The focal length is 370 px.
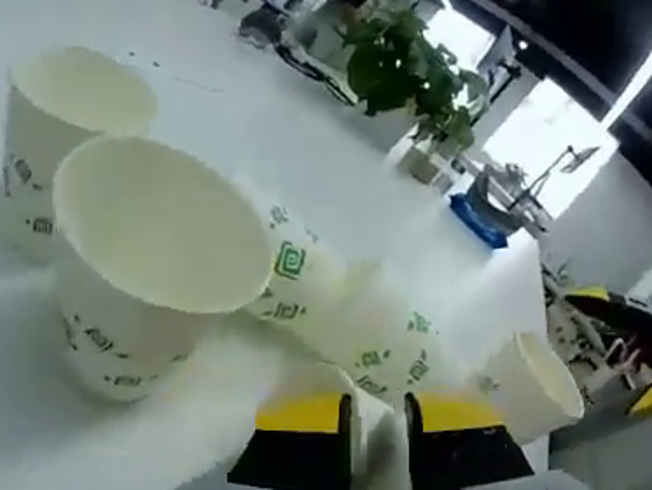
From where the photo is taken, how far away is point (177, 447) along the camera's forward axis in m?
0.131

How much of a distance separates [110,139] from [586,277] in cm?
560.0

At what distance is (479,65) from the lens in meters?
1.824

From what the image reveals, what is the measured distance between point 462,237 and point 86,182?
2.249ft

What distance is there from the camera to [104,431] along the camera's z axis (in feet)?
0.374

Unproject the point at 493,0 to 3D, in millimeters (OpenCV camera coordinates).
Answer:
(2261, -3426, 3972)

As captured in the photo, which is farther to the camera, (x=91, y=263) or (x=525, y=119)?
(x=525, y=119)

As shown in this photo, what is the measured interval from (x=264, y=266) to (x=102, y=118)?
0.289ft

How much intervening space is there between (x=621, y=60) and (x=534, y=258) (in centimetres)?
371.6

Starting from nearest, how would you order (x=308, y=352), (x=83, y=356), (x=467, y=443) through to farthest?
1. (x=467, y=443)
2. (x=83, y=356)
3. (x=308, y=352)

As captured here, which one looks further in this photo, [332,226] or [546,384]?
[332,226]

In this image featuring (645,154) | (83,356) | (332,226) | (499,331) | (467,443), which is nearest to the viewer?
(467,443)

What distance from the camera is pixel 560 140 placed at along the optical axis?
4524mm

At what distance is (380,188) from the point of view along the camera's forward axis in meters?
0.581

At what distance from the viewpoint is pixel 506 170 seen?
395.0cm

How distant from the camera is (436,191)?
85.6 cm

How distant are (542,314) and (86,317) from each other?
0.785 m

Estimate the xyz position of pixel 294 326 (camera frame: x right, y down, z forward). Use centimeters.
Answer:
(-1.7, 4.3, 19.4)

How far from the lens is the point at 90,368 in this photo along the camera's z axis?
106 millimetres

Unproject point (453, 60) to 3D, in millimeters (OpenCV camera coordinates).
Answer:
(281, -418, 728)

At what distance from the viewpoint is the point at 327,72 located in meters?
1.126

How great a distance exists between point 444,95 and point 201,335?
2.516 feet

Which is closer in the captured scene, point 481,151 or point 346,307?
point 346,307
